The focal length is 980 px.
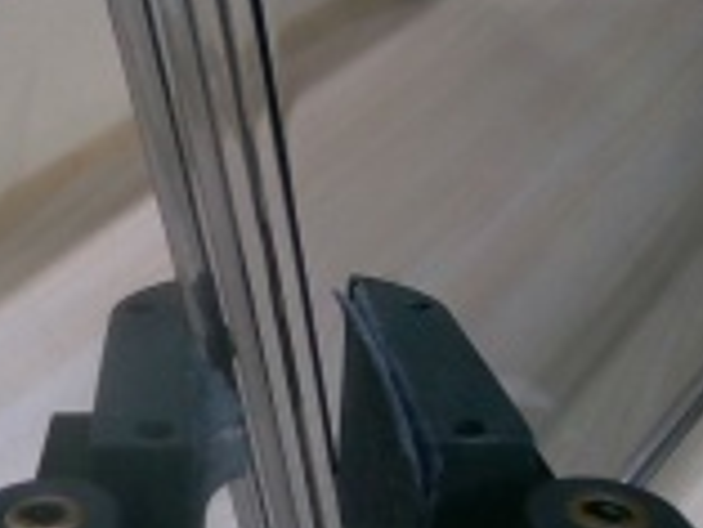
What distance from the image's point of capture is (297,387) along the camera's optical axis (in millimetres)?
86

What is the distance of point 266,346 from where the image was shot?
0.084 metres

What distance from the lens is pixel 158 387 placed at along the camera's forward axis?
0.083 m

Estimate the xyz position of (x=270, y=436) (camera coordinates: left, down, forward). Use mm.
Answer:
(7, 15, 87)

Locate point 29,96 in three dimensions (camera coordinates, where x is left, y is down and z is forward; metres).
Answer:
(0.077, -0.040, 0.224)

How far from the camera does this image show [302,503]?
90 mm

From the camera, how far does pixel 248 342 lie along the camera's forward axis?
8.3 centimetres

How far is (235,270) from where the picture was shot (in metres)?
0.081

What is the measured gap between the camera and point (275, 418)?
8.6cm

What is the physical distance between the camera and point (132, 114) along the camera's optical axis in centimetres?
28.0

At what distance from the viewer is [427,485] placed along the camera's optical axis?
77mm
